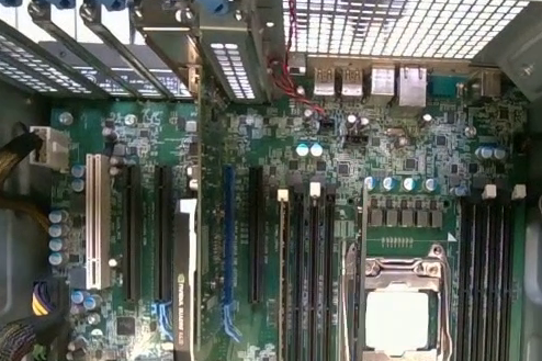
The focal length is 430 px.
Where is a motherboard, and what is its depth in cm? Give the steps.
Location: (243, 248)
Edge pixels: (72, 291), (522, 286)
Apparent size = √((522 − 72)² + (291 − 286)²) = 450 px
True size ≈ 30.6 cm
Distance = focal length × true size / apparent size = 430 × 30.6 / 450 = 29.2 cm
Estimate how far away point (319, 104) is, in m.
0.289
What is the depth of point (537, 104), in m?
0.288
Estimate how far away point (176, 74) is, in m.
0.229
